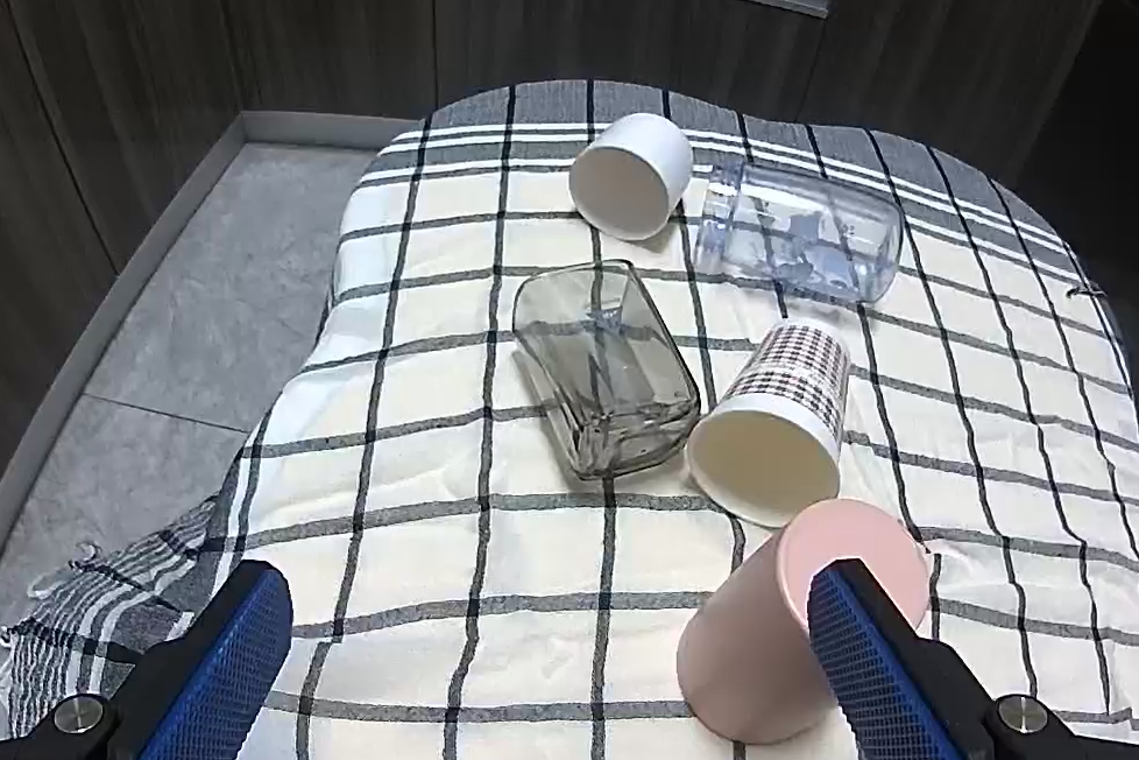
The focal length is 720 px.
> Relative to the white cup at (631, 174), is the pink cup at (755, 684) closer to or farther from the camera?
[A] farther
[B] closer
B
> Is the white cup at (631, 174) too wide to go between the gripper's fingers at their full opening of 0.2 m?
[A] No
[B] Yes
A
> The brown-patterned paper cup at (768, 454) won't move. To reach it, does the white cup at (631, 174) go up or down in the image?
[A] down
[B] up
A
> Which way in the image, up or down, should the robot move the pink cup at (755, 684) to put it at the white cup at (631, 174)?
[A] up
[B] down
A
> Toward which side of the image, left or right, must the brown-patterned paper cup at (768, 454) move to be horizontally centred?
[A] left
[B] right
A
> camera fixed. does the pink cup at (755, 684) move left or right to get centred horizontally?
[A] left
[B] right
A
